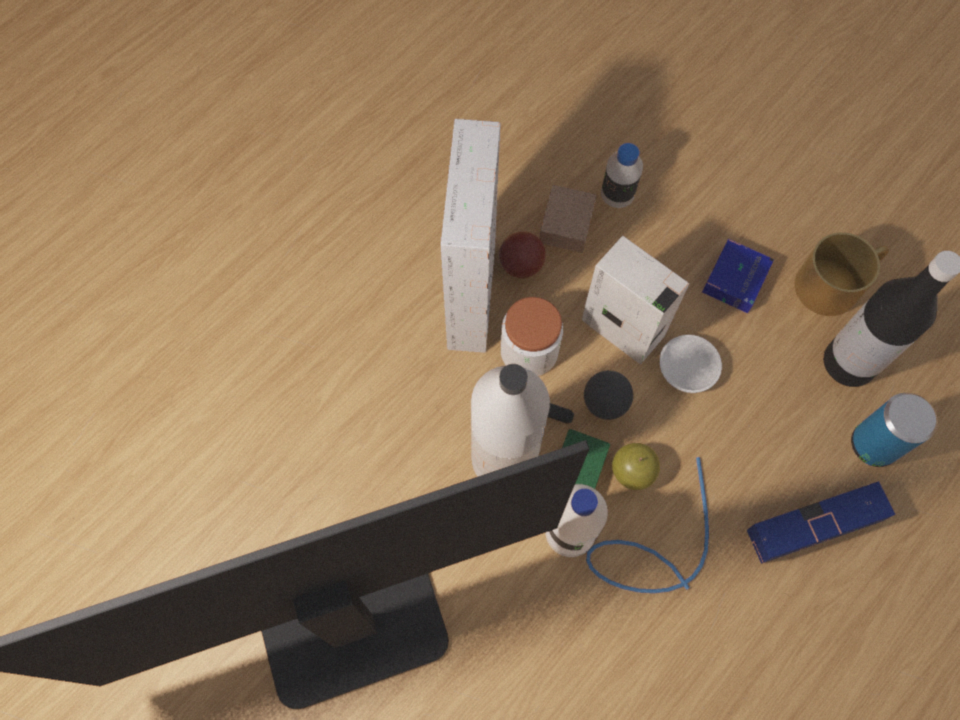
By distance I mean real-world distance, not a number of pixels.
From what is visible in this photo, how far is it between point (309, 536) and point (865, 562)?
802mm

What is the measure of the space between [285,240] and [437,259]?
226mm

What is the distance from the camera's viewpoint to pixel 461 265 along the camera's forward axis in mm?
1109

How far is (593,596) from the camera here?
4.031 ft

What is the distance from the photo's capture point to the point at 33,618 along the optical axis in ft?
3.980

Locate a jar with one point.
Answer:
[532,335]

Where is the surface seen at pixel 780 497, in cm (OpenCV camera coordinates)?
(40.0, 18.3, 127.8)

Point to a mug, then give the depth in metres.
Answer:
(841,270), 1.399 metres

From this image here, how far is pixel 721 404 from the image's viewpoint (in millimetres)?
1326

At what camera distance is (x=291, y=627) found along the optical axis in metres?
1.202

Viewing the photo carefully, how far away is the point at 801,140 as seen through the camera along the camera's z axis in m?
1.486

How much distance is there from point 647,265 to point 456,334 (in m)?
0.271

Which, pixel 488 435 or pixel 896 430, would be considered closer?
pixel 488 435

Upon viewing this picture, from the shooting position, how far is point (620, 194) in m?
1.404

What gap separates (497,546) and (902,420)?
53.3 centimetres

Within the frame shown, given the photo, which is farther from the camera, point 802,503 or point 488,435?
point 802,503

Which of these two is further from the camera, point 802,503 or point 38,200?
point 38,200

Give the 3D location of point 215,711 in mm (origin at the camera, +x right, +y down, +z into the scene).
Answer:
(-323, 430, 1174)

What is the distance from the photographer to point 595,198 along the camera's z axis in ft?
4.602
